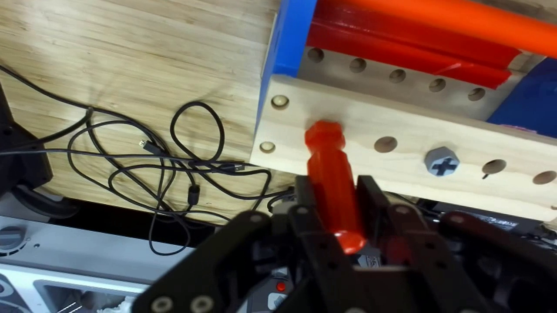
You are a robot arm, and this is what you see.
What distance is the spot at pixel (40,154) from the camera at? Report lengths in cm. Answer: Roughly 39.0 cm.
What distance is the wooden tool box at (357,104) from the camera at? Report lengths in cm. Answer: Roughly 19.2 cm.
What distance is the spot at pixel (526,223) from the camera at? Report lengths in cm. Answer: Roughly 44.3 cm.
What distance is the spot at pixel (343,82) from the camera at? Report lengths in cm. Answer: Roughly 30.6 cm.
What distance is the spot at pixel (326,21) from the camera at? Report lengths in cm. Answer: Roughly 26.9 cm.
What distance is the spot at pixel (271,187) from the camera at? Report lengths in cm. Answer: Roughly 43.3 cm.
